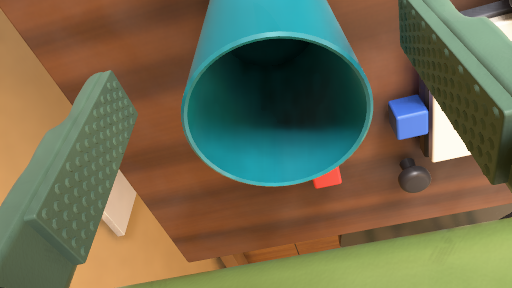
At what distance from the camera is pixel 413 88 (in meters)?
0.248

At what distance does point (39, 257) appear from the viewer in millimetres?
95

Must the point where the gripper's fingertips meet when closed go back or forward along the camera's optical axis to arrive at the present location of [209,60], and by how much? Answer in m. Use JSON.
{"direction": "back", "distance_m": 0.022}

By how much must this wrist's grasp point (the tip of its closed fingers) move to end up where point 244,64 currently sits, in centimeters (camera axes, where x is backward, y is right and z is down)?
(-7.8, -0.6, -1.4)

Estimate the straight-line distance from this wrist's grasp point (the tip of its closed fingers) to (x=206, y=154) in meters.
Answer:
0.041

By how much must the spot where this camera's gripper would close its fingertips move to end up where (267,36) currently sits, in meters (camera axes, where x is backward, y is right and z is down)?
(0.027, 0.004, -0.001)

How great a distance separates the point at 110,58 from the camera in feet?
0.754

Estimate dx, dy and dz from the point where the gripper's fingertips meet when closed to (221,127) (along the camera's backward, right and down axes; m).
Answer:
(-0.027, -0.014, 0.024)

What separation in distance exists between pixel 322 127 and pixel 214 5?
7.0cm

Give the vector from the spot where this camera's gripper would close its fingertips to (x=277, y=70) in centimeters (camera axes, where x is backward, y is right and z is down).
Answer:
(-7.7, 1.3, -1.0)

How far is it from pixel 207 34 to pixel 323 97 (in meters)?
0.066

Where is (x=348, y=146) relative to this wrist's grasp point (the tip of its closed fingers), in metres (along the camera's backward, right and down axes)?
(-0.006, 0.037, 0.033)

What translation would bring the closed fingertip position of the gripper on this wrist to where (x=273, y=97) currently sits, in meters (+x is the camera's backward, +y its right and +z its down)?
(-0.059, 0.010, 0.007)

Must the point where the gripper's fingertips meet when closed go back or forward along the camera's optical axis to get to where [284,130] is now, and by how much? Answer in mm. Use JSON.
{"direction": "forward", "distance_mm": 39}

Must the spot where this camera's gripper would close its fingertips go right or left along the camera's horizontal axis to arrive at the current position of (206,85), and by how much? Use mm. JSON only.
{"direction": "left", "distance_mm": 21}

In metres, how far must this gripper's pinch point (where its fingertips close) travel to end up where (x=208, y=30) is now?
0.020

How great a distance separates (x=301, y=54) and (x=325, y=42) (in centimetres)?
10.3

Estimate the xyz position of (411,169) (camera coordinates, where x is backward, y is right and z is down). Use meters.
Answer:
(-0.268, 0.109, 0.018)

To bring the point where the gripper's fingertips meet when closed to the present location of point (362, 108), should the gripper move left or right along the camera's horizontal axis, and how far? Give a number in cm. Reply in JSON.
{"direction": "right", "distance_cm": 4.0}

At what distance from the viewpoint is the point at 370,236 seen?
1102mm
